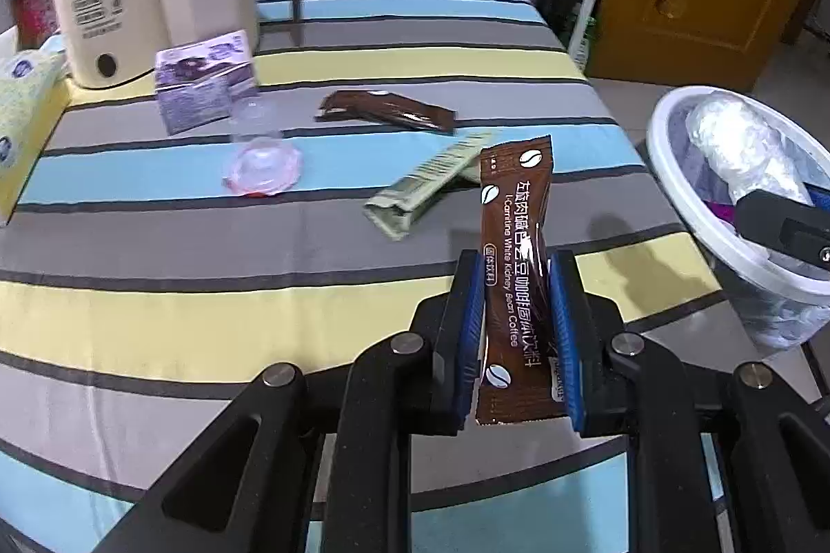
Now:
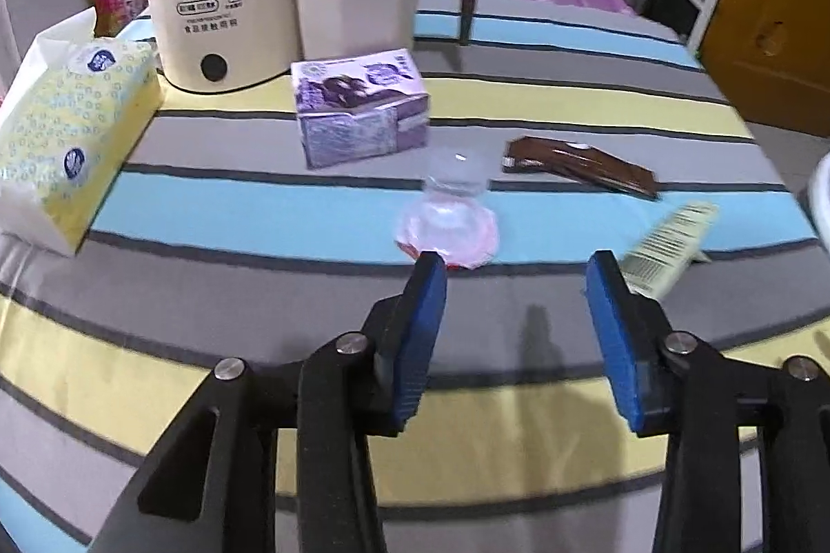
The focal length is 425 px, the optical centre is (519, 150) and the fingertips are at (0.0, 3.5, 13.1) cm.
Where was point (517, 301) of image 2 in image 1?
[307, 220]
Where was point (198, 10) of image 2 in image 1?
[92, 19]
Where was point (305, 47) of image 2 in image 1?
[172, 40]
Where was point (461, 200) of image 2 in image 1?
[275, 145]
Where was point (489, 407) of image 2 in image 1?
[273, 305]
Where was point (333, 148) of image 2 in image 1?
[183, 114]
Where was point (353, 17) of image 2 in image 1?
[201, 9]
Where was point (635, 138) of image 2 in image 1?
[446, 85]
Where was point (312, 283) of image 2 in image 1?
[163, 217]
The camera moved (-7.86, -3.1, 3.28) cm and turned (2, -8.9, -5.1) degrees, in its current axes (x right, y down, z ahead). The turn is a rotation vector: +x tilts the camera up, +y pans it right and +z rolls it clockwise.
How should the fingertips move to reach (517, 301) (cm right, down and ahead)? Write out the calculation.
In image 1: (307, 220)
Lens distortion: too large to triangulate
Estimated depth ≈ 17.5 cm
Right of the camera ≈ -0.1 cm
Down from the camera ≈ 6.5 cm
From the fingertips = (right, down, depth) − fingertips = (-0.1, 6.5, 17.5) − (0.0, 3.5, 13.1) = (-0.1, 3.0, 4.4) cm
Between the fingers? no
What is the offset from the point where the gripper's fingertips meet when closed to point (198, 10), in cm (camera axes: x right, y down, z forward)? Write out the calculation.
In image 1: (92, 19)
Lens distortion: too large to triangulate
Estimated depth ≈ 19.6 cm
Right of the camera ≈ -19.9 cm
Down from the camera ≈ -8.7 cm
From the fingertips = (right, down, depth) − fingertips = (-19.9, -8.7, 19.6) − (0.0, 3.5, 13.1) = (-19.9, -12.2, 6.5) cm
Between the fingers? no
